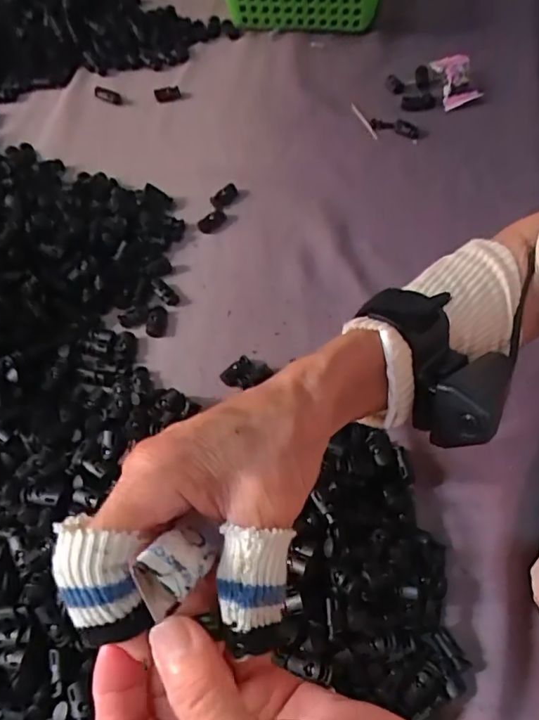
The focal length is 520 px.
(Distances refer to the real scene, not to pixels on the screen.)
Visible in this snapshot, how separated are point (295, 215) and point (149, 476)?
0.397m

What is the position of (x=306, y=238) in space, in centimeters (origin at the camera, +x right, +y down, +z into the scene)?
(4.0, -10.5, 51.2)

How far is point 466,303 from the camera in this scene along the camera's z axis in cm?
29.4

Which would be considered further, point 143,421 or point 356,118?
point 356,118

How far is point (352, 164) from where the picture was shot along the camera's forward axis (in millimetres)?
569

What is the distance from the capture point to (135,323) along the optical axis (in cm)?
47.5

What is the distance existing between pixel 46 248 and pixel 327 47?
1.386 feet

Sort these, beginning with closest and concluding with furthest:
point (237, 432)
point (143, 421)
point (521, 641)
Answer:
1. point (237, 432)
2. point (521, 641)
3. point (143, 421)

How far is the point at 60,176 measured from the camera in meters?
0.581

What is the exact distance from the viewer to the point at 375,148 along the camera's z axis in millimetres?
582

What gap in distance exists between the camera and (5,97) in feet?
2.247

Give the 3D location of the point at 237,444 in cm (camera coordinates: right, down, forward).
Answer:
(-1.0, 3.4, 19.3)

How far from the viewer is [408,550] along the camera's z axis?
319 millimetres

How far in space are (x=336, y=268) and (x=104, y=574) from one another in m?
0.378

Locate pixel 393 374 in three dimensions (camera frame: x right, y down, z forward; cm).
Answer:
(6.4, 1.0, 25.7)

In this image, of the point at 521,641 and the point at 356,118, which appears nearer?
the point at 521,641

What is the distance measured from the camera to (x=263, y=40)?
0.703 meters

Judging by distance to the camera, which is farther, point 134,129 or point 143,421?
point 134,129

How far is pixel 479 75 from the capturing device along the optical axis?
24.76 inches

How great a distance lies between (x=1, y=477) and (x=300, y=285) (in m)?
0.285

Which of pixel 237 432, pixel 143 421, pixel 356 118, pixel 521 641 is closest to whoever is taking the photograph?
pixel 237 432

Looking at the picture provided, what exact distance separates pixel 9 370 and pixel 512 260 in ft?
1.195

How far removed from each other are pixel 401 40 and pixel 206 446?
2.135ft
